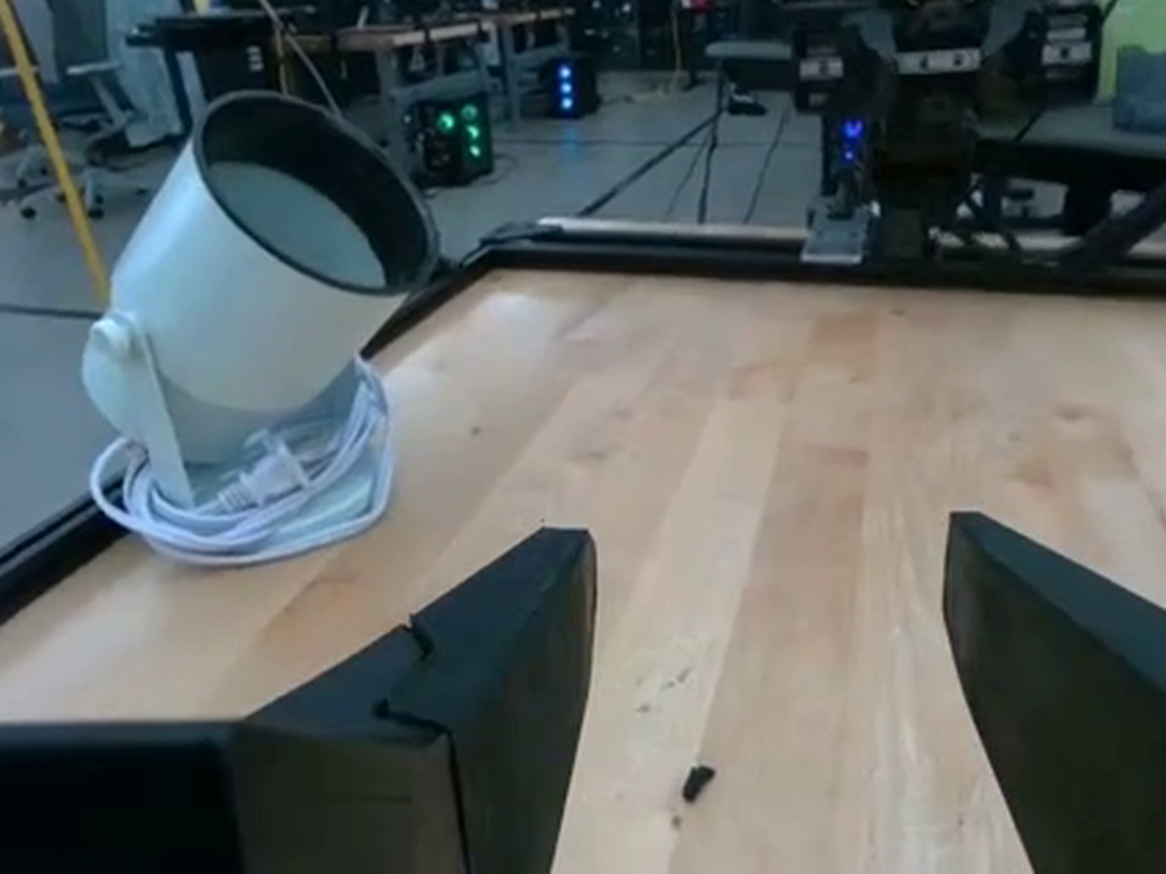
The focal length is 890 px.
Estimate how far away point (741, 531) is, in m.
0.421
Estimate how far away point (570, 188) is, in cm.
392.8
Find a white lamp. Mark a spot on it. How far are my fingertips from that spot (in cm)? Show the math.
Where the fingertips would meet: pixel (766, 543), depth ≈ 11.0 cm
White lamp: pixel (221, 284), depth ≈ 34.4 cm
Forward = object depth - fingertip depth = 34.4 - 11.0 = 23.4 cm
Right of the fingertips ≈ -19.0 cm
Down from the fingertips ≈ -5.9 cm
Total distance = √(forward² + right² + down²) = √(23.4² + (-19.0)² + (-5.9)²) = 30.7 cm
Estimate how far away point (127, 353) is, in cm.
36.0
